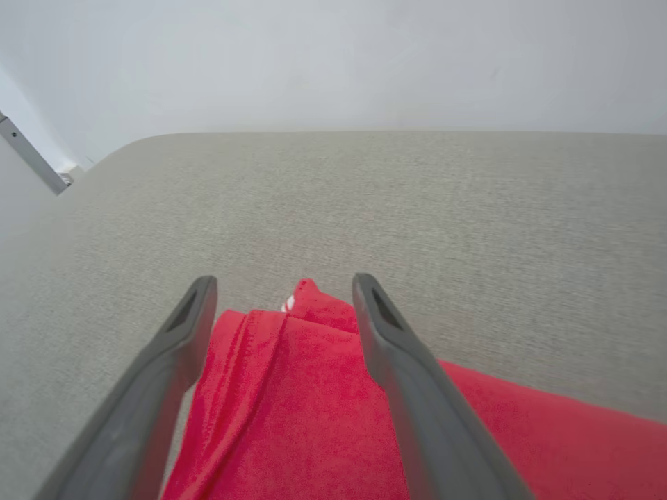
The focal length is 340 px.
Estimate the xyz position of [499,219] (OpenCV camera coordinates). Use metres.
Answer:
(0.117, -0.021, 0.258)

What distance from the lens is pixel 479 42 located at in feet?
1.468

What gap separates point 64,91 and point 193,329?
3.282ft

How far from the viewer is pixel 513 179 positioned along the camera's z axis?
0.290 meters

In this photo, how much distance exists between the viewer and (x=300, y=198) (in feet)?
1.045

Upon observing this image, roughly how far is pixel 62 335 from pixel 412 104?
51.6 cm

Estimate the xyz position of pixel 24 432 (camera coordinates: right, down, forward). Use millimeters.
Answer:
(-228, 135, 214)

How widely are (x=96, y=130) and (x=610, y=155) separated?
1003 millimetres

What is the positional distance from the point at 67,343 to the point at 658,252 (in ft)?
1.377

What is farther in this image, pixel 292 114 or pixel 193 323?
pixel 292 114

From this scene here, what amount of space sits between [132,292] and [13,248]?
25.5 cm

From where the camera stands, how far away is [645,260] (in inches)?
8.42

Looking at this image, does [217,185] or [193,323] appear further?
[217,185]

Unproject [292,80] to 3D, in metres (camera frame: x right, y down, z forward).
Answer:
(-0.067, -0.270, 0.562)

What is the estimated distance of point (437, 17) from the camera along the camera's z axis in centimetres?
44.3

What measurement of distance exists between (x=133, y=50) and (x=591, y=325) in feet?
2.586

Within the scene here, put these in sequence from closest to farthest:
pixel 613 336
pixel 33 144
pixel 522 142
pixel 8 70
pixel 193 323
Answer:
pixel 193 323, pixel 613 336, pixel 522 142, pixel 8 70, pixel 33 144

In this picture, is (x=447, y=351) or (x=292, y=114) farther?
(x=292, y=114)

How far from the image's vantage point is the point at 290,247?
27.5 cm

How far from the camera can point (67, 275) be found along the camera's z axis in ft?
1.020

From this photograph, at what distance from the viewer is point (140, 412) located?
59mm

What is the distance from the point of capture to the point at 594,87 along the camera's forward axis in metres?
0.436

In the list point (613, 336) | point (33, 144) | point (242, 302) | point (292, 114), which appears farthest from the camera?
point (33, 144)
